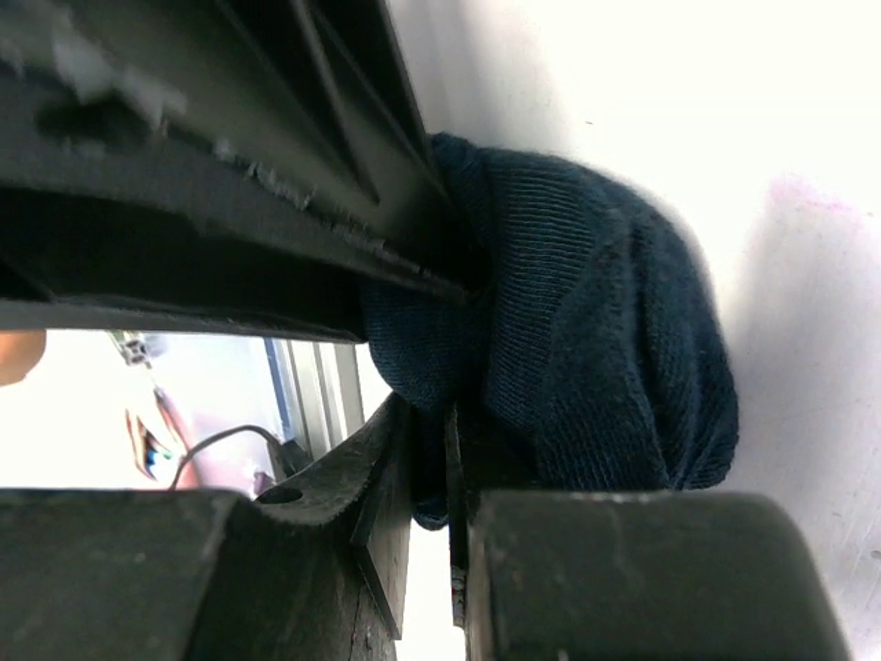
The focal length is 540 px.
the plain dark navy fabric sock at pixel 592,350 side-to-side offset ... 1.2 in right
